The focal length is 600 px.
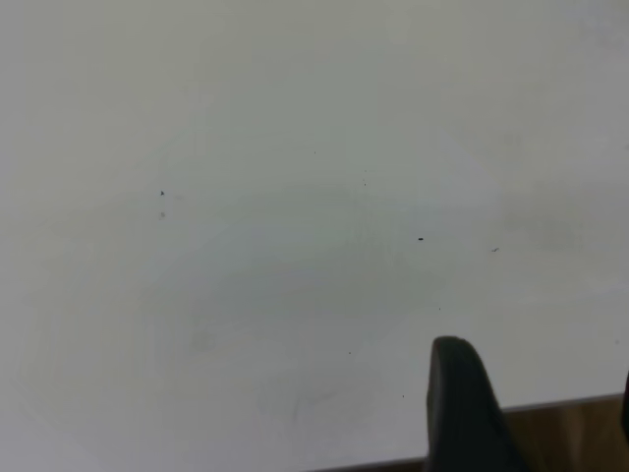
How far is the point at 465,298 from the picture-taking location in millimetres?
442

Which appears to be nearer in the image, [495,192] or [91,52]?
[495,192]

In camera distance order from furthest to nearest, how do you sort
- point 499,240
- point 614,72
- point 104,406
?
point 614,72 > point 499,240 > point 104,406

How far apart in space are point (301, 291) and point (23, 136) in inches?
10.66

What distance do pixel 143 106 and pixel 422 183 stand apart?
0.245 metres

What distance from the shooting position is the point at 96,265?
0.452 meters

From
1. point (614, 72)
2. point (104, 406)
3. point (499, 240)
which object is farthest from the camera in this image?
point (614, 72)

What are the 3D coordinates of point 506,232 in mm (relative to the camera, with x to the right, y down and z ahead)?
(143, -8, 465)

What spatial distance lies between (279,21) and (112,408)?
368 mm

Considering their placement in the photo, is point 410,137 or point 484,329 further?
point 410,137

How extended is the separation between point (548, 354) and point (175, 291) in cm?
27.0

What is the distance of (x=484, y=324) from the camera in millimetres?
432

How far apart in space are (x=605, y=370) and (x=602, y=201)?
0.136 metres

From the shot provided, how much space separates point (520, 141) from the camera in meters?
0.502

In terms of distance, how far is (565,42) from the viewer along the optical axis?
21.62 inches

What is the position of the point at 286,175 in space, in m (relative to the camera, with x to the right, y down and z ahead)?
(-0.028, -0.055, 0.488)

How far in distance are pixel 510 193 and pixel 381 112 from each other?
127 mm

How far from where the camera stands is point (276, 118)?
1.685ft

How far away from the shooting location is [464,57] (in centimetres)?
54.2

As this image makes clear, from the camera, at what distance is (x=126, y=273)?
1.473 ft

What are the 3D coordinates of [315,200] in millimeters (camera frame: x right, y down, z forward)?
(-4, -34, 479)

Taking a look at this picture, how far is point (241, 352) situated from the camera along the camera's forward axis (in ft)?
1.388

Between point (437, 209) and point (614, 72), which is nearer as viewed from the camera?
point (437, 209)
